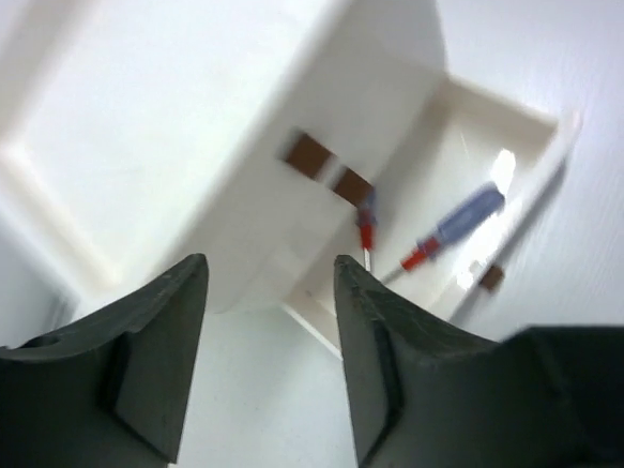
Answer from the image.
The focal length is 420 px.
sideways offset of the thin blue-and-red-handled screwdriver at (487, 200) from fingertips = Right: 7.2 inches
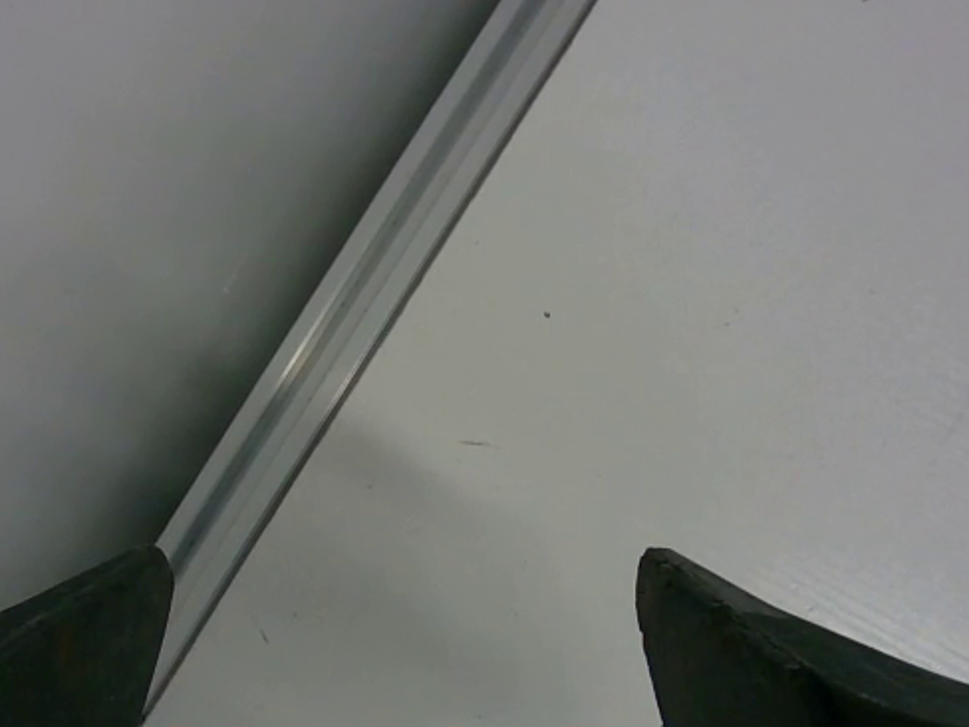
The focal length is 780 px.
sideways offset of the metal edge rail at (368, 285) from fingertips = Left: 0.7 inches
